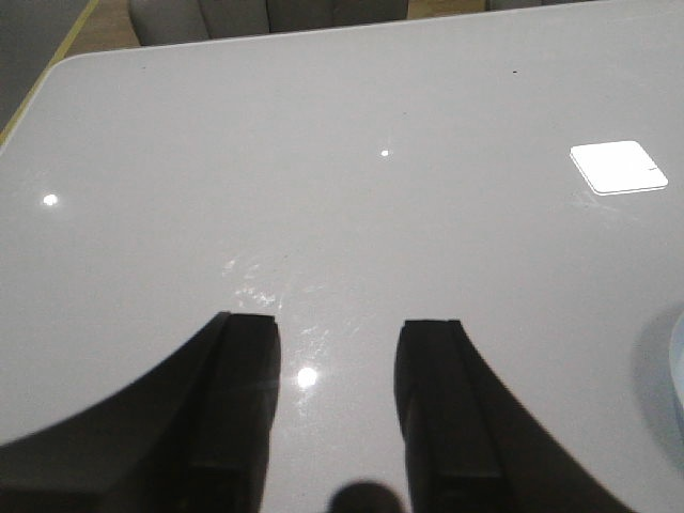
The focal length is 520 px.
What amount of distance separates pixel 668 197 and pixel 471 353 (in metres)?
0.470

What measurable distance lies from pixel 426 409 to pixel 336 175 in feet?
1.516

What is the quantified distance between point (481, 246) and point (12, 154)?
53.1 centimetres

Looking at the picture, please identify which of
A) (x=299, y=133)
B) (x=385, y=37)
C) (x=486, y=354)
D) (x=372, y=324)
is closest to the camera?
(x=486, y=354)

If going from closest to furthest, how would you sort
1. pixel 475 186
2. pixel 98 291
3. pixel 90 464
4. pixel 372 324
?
pixel 90 464 → pixel 372 324 → pixel 98 291 → pixel 475 186

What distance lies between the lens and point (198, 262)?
18.32 inches

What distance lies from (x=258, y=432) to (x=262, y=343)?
0.023m

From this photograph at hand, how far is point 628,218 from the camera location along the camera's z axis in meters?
0.467

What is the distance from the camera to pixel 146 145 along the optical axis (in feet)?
1.975

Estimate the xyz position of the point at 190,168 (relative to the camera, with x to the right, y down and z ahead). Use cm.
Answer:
(-16.3, -6.9, 56.5)

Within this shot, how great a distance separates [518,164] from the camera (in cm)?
53.3

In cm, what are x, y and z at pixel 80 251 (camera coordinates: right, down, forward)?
(-24.1, 1.8, 48.5)

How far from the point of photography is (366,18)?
0.985 m

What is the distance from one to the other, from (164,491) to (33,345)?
0.410 meters

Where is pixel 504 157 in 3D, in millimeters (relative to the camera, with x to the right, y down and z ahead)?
(167, -77, 541)

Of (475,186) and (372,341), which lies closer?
(372,341)

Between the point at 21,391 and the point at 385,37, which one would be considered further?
the point at 385,37

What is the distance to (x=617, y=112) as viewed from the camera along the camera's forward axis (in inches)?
23.03

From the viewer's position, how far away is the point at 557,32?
2.395ft

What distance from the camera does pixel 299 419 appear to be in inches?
13.97

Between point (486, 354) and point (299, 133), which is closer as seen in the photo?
point (486, 354)

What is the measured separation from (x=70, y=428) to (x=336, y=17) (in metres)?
1.029

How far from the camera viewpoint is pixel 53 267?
47.3cm
